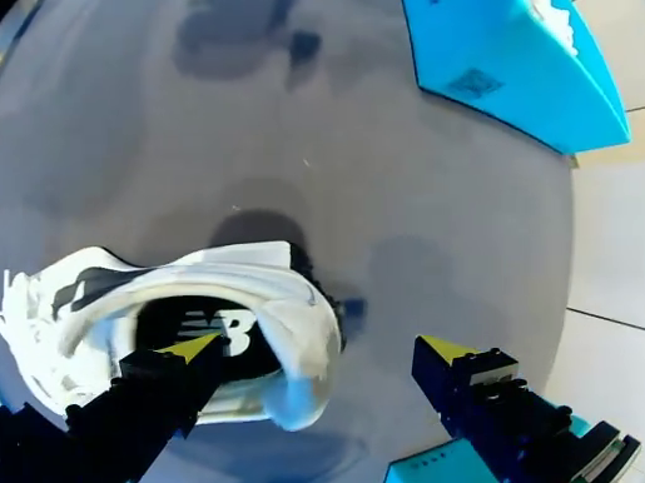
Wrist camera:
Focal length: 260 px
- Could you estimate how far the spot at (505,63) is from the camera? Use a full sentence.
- In this image, the depth of the spot at (505,63) is roughly 0.14 meters.
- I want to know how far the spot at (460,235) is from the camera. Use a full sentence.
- The camera sees the spot at (460,235) at a depth of 0.22 meters.
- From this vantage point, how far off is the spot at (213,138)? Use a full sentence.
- The spot at (213,138) lies at roughly 0.17 meters from the camera.
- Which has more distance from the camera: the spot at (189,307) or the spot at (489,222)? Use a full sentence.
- Of the spot at (489,222) and the spot at (189,307), the more remote from the camera is the spot at (489,222).
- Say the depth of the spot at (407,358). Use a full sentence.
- From the lens, the spot at (407,358) is about 0.22 meters away.
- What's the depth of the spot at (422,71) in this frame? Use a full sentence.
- The spot at (422,71) lies at roughly 0.20 meters from the camera.
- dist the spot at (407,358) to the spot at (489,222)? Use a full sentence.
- As the crow flies, the spot at (407,358) to the spot at (489,222) is 0.16 meters.
